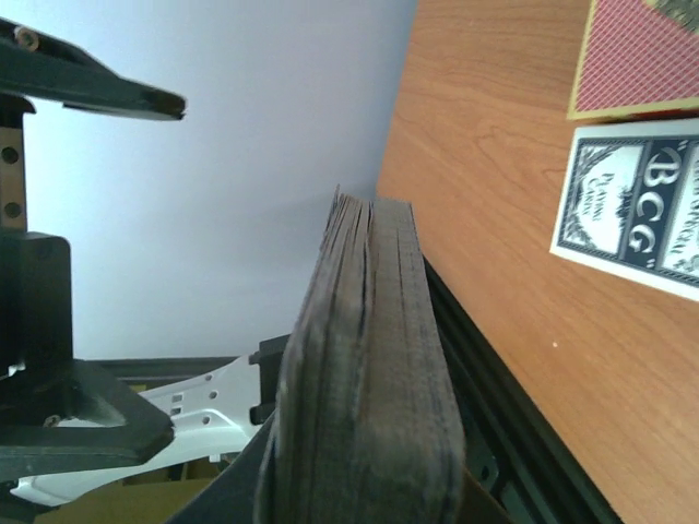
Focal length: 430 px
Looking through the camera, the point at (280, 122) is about 52.1 cm away.
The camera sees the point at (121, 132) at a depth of 49.0 cm.
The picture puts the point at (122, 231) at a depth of 55.1 cm.
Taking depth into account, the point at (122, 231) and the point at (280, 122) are 24.9 cm apart.
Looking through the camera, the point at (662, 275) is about 16.4 cm away.
